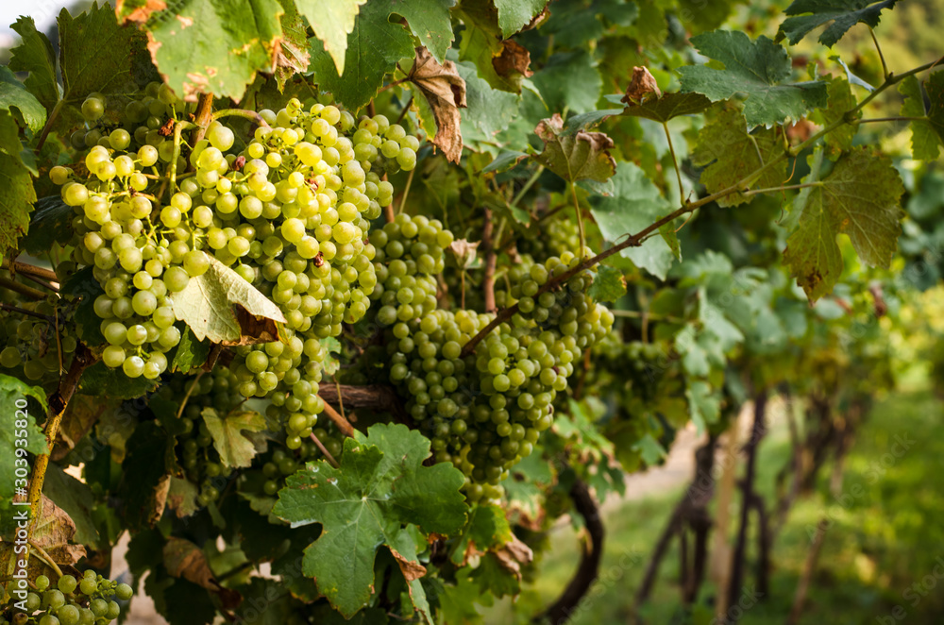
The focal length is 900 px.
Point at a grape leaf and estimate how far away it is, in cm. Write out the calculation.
Pixel: (369, 507)
Endpoints: (303, 565), (428, 454)
Span in pixels = √((428 - 303)² + (565 - 454)²) = 167 px
Physical span ≈ 9.6 cm
Distance = focal length × physical span / span in pixels = 900 × 9.6 / 167 = 51.7 cm
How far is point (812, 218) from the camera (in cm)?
57.1
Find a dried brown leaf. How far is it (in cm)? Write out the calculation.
Pixel: (442, 99)
Endpoints: (425, 48), (458, 161)
Span in pixels = √((458 - 425)² + (161 - 48)²) = 118 px
Physical span ≈ 6.8 cm
Distance = focal length × physical span / span in pixels = 900 × 6.8 / 118 = 51.9 cm
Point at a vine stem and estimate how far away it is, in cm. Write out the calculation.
Pixel: (53, 426)
Endpoints: (26, 537), (81, 343)
Span in pixels = √((81 - 26)² + (537 - 343)²) = 202 px
Physical span ≈ 9.6 cm
Distance = focal length × physical span / span in pixels = 900 × 9.6 / 202 = 42.8 cm
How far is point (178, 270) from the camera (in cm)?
39.0
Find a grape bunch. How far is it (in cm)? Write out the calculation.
Pixel: (243, 231)
Endpoints: (81, 265), (390, 200)
Span in pixels = √((390 - 81)² + (265 - 200)²) = 316 px
Physical span ≈ 14.4 cm
Distance = focal length × physical span / span in pixels = 900 × 14.4 / 316 = 41.0 cm
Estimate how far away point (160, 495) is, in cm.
56.8
